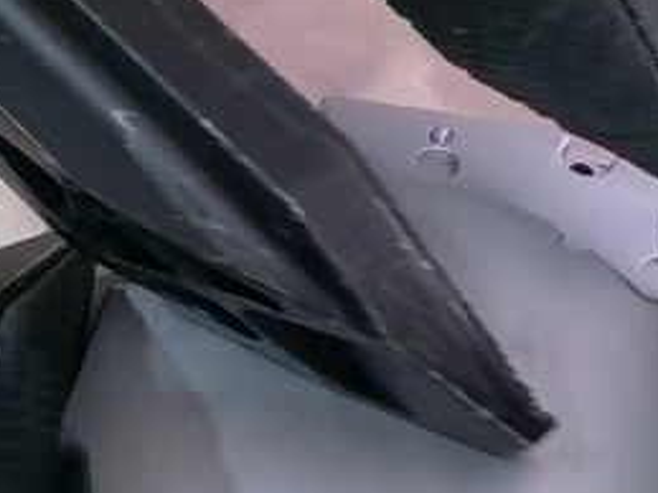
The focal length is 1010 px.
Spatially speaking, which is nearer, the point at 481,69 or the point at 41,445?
the point at 41,445

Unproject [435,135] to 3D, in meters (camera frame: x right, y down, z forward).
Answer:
(0.012, -0.012, 0.112)

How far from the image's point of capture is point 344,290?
76 millimetres

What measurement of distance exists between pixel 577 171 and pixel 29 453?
6.3cm

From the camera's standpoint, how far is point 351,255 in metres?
0.075

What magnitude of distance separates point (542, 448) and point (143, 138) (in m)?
0.045

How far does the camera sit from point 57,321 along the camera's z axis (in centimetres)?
8.8

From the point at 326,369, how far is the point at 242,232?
0.016 m

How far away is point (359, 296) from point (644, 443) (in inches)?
1.28

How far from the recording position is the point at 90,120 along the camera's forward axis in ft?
0.241

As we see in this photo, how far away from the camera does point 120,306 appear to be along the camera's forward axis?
3.90 inches

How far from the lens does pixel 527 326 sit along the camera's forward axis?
0.098m

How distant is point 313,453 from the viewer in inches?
3.55

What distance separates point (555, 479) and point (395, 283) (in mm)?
25

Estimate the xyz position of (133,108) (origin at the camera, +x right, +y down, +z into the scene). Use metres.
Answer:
(-0.015, -0.010, 0.074)

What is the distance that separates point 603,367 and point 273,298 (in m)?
0.036

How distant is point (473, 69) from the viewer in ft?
0.361

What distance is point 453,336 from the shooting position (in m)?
0.079

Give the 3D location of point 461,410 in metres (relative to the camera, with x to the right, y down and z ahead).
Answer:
(0.011, 0.013, 0.083)

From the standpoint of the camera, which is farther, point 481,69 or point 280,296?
point 481,69

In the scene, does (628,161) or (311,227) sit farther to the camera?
(628,161)
